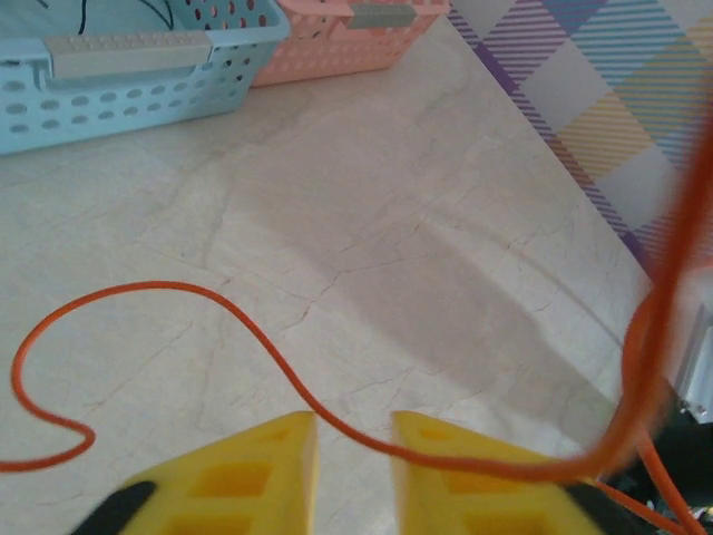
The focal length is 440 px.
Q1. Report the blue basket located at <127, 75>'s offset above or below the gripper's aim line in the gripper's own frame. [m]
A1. 0.064 m up

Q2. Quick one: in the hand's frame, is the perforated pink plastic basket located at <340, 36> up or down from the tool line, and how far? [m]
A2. 0.087 m up

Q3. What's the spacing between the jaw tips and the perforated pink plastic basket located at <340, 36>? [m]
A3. roughly 0.333 m

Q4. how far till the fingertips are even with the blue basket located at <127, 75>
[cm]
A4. roughly 18.1 cm

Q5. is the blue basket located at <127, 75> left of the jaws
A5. yep

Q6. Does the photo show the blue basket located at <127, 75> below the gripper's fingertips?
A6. nope

